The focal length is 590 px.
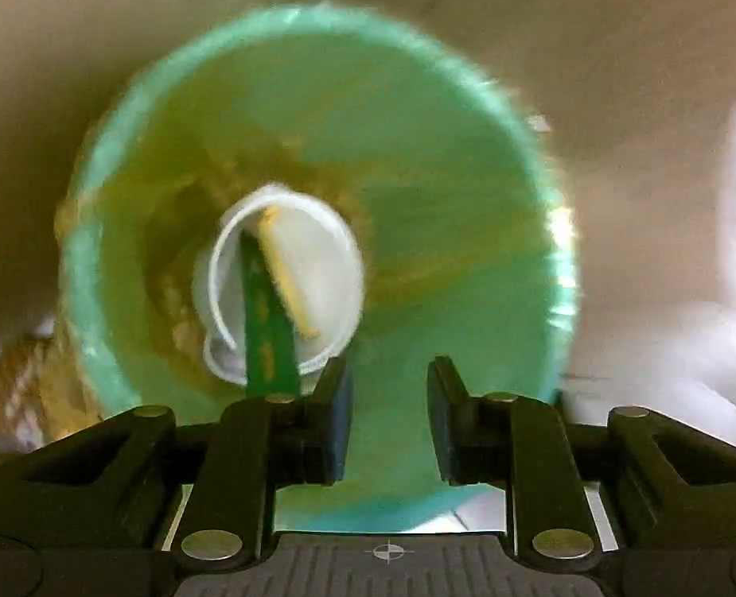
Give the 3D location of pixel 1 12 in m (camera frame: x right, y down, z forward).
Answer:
(-0.114, -0.083, 0.141)

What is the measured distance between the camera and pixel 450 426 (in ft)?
0.353

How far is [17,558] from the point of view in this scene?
56mm

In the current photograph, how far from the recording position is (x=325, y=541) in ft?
0.213

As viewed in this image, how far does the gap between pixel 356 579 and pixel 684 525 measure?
0.129ft

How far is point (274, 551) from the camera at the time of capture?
6.4cm

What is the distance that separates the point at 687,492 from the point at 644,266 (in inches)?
14.60

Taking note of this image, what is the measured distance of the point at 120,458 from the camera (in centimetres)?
8.0

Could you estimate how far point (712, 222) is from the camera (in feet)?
1.121

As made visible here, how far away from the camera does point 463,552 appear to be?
62 mm

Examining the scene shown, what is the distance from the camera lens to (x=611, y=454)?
0.089m

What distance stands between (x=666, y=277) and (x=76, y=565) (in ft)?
1.397

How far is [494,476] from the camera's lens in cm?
10.4

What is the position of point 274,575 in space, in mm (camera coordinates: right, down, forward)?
(-10, 30, 59)

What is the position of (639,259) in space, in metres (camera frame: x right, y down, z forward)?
(0.195, -0.025, 0.397)
